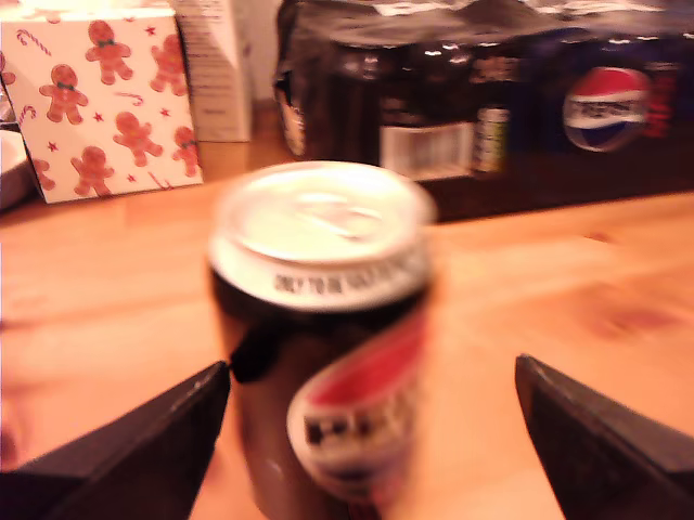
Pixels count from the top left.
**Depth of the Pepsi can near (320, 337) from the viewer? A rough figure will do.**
0.11 meters.

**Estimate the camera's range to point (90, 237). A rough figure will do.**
0.33 meters.

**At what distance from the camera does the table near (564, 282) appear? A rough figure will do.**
0.30 meters.

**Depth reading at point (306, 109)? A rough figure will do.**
0.34 meters.

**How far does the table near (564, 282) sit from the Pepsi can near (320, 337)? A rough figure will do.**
0.23 meters.

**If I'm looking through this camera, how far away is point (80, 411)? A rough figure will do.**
0.21 meters.

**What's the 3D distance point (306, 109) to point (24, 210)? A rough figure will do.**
0.22 meters.

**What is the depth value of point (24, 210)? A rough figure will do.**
0.36 meters.

